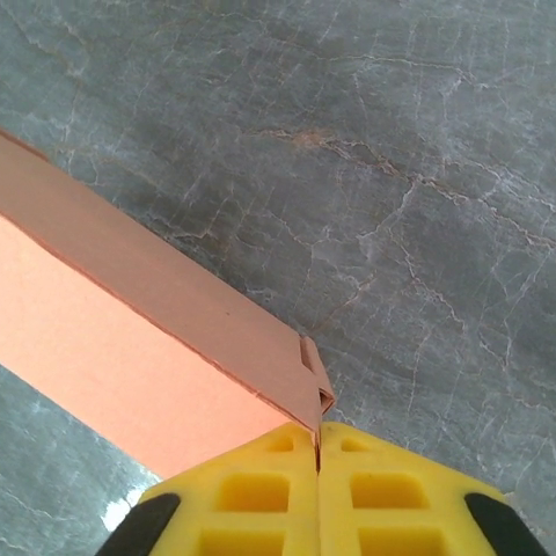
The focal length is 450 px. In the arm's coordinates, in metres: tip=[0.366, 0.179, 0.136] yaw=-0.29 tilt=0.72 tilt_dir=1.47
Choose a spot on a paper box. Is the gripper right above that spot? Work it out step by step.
Paper box: at (63, 289)
Going straight down, the gripper lands at: (365, 414)
Error right in the picture ≈ -0.060 m
Error up in the picture ≈ 0.033 m
Picture right, in the arm's axes = (cos(yaw), sin(yaw)) = (cos(-0.29), sin(-0.29)) = (0.958, -0.286)
Picture up, in the arm's axes = (-sin(yaw), cos(yaw)) = (0.286, 0.958)
Move = error right × picture right + error up × picture up = -0.060 × (0.958, -0.286) + 0.033 × (0.286, 0.958) = (-0.048, 0.049) m
New position = tip + move = (0.366, 0.179) + (-0.048, 0.049) = (0.318, 0.228) m
Length of the move = √((-0.048)² + 0.049²) = 0.069 m
Lined up (within 0.02 m)? 0.069 ≥ 0.02, so no
